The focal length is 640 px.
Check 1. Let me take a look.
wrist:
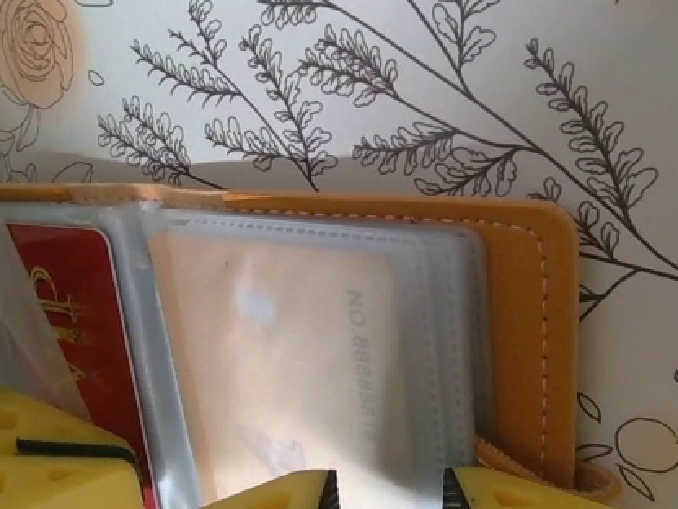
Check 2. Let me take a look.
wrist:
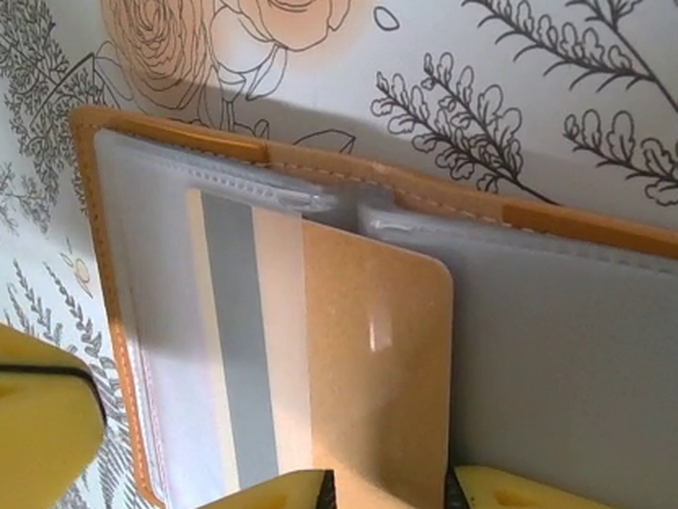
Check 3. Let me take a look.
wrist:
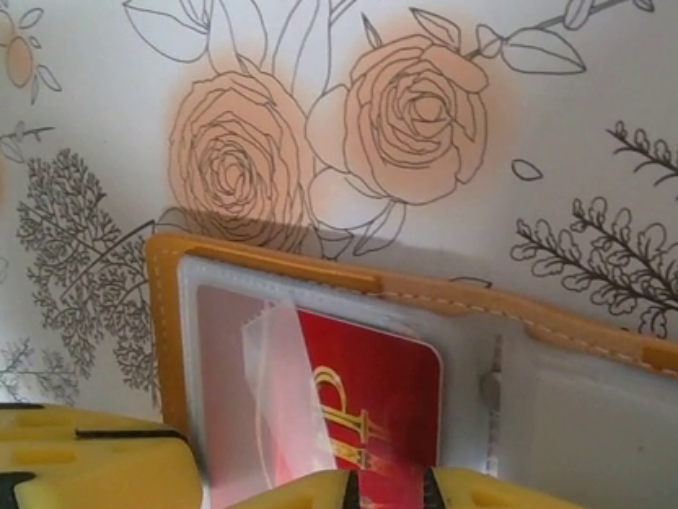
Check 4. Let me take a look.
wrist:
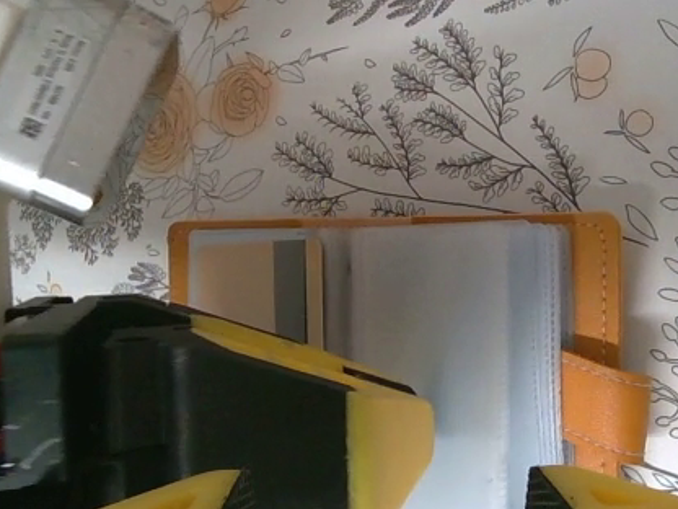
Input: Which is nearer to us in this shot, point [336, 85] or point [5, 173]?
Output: point [5, 173]
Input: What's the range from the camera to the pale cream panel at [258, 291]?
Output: 212 millimetres
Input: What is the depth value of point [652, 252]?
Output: 158 millimetres
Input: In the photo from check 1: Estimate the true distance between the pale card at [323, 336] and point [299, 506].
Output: 31 millimetres
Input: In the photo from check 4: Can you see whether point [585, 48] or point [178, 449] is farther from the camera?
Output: point [585, 48]
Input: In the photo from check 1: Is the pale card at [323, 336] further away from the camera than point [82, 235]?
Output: no
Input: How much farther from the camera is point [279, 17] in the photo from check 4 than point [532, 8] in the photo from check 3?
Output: 136 millimetres
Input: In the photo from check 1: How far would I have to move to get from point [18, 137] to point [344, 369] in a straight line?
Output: 98 millimetres
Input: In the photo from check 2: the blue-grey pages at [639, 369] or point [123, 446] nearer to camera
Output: the blue-grey pages at [639, 369]
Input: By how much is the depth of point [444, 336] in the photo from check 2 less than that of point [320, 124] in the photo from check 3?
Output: 29 millimetres
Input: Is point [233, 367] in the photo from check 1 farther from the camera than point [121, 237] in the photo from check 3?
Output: no
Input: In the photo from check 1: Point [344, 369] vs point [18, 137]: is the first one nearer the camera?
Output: yes
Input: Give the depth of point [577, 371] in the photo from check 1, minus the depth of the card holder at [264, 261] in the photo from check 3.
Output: -30 millimetres
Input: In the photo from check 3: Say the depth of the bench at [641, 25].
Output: 77 millimetres
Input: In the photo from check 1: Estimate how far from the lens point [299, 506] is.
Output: 77 millimetres
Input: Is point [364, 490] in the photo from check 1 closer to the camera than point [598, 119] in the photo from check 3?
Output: no
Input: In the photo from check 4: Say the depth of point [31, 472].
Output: 105 millimetres
